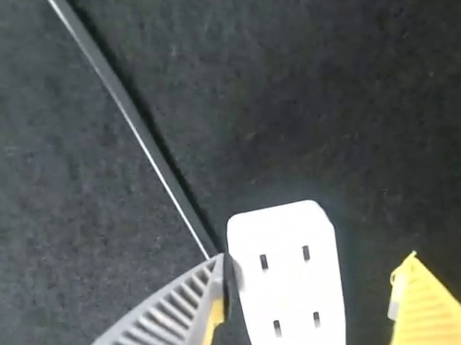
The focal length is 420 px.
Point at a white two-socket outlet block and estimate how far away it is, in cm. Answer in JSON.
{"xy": [283, 251], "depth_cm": 11.7}
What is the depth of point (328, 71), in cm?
12.6
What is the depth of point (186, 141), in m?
0.129
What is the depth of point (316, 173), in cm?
13.4
